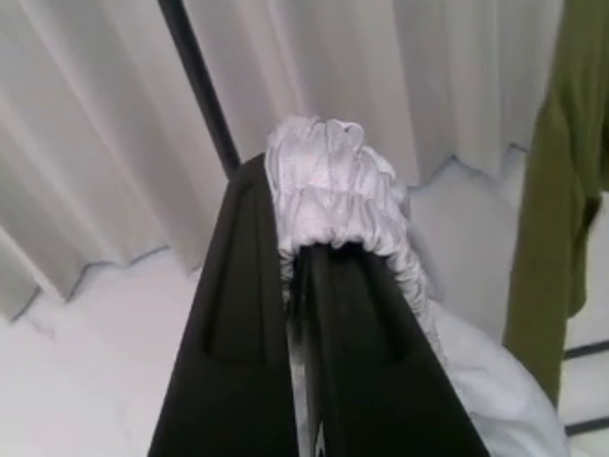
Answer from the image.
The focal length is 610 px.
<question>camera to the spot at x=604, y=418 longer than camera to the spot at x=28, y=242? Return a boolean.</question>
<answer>False</answer>
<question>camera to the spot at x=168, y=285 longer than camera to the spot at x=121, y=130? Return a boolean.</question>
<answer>True</answer>
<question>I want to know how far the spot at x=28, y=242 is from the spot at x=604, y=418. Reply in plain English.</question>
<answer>Close to 4.2 feet.</answer>
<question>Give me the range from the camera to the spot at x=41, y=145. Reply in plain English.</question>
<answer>It's roughly 4.1 feet from the lens.</answer>
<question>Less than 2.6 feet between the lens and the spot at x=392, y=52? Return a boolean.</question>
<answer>False</answer>
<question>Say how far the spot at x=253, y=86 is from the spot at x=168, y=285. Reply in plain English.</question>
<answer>roughly 1.9 feet</answer>
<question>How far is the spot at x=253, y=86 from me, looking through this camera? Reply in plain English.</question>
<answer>Roughly 4.3 feet from the viewpoint.</answer>
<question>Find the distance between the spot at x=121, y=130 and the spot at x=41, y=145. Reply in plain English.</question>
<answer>I'd say 0.6 feet.</answer>
